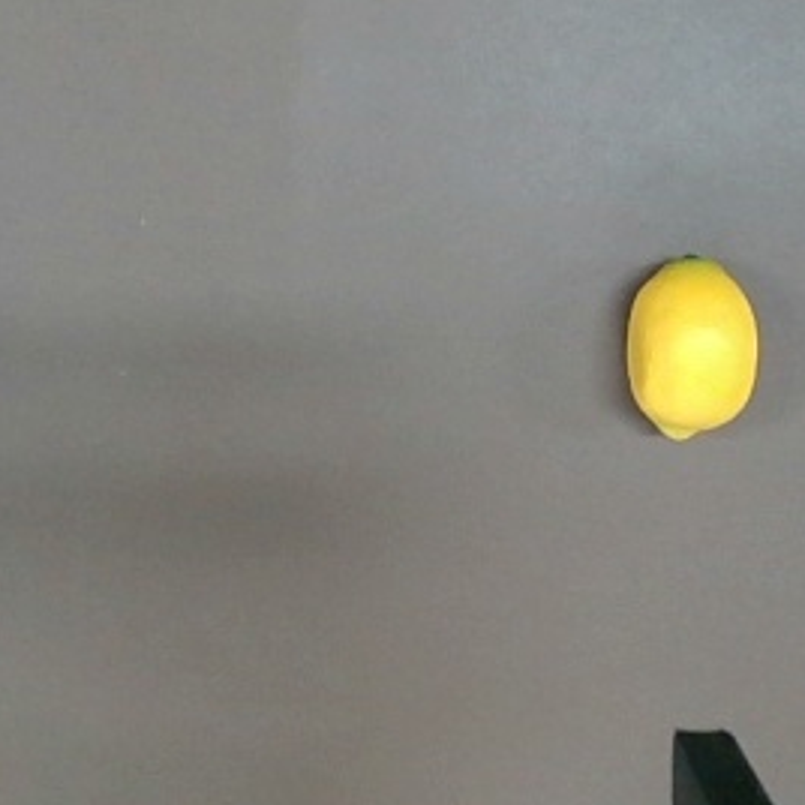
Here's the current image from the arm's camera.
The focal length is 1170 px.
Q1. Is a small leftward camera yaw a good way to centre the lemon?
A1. no

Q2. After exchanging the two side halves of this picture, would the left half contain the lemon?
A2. yes

